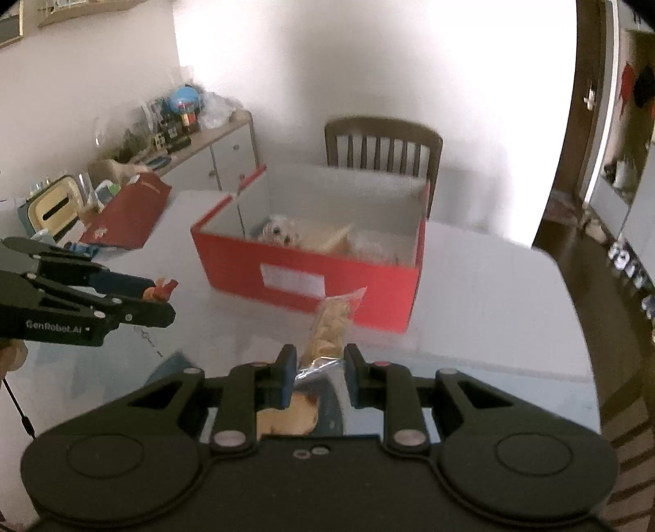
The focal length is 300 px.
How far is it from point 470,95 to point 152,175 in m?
1.060

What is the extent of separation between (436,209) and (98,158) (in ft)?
4.379

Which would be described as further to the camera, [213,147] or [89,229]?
[213,147]

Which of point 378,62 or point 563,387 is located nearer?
point 563,387

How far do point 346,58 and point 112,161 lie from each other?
0.888 metres

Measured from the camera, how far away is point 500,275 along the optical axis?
0.423m

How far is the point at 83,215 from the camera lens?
583mm

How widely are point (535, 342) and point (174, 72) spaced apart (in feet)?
5.126

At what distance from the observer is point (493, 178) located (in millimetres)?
1037

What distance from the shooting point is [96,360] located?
0.340 m

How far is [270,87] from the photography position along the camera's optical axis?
1.061m

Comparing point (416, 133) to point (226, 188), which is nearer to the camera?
point (416, 133)

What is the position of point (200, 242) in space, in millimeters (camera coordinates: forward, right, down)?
(366, -153, -47)

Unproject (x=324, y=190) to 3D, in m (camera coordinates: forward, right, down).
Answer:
(0.496, 0.006, -0.148)

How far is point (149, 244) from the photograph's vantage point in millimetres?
541

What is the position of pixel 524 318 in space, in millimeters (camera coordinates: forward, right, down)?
(357, 286, 55)

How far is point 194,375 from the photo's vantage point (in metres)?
0.088

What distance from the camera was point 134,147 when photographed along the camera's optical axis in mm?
863

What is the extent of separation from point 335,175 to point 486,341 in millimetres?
336

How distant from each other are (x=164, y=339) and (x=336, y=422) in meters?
0.252

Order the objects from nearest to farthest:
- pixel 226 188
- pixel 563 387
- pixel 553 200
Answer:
pixel 563 387, pixel 226 188, pixel 553 200

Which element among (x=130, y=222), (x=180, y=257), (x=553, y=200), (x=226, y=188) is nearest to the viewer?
(x=180, y=257)

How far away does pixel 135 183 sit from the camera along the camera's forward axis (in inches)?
24.00
